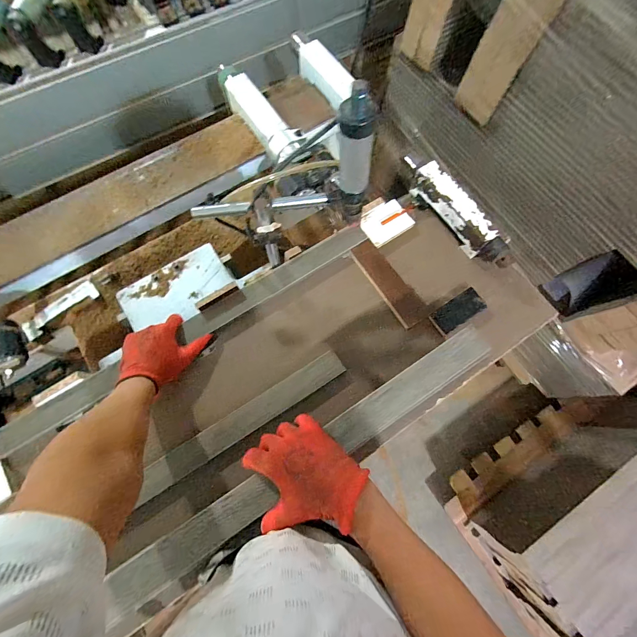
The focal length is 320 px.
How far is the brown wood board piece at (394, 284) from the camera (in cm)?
61.7
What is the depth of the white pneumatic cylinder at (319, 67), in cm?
80.8
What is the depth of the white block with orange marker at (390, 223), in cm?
65.2
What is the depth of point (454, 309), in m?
0.587
